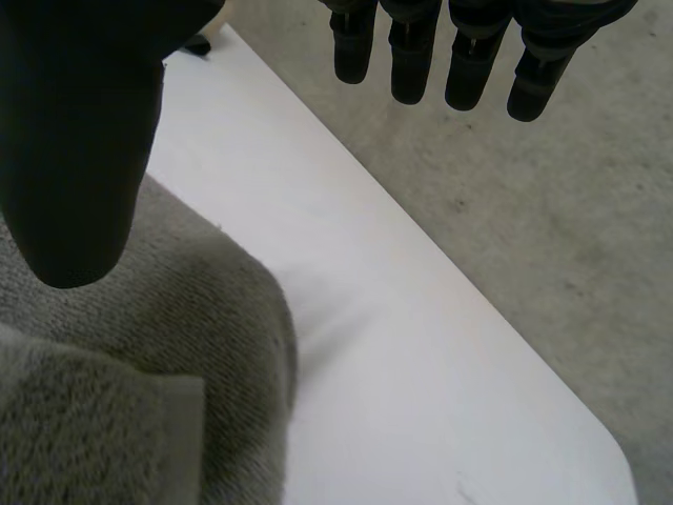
the surface at <446, 174> depth:
26.3 in
more distant: the surface at <272, 161> or the surface at <510, 236>:
the surface at <510, 236>
range the surface at <510, 236> to the surface at <653, 72>:
10.6 in
camera depth of the surface at <573, 168>:
22.9 in
the surface at <541, 288> distance from viewpoint:
25.0 in
